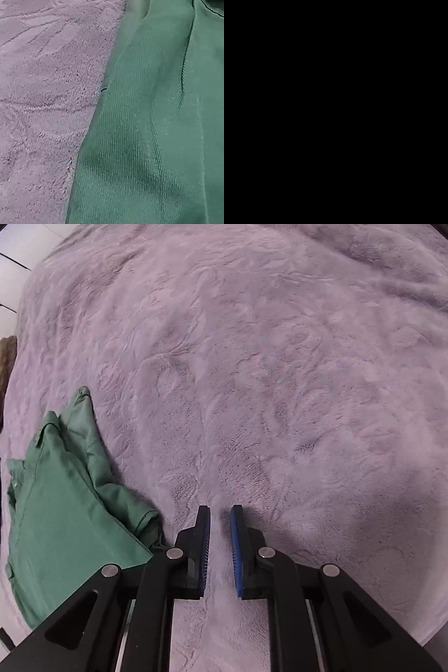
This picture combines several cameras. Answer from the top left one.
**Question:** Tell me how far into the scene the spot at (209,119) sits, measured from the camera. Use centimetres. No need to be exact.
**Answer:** 12 cm.

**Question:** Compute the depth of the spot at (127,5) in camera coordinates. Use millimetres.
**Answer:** 156 mm.

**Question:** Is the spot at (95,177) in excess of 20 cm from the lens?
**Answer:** No.

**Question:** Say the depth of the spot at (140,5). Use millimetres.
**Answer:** 150 mm.

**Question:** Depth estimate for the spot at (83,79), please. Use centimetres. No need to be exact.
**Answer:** 14 cm.

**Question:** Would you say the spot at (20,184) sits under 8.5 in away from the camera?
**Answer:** Yes.

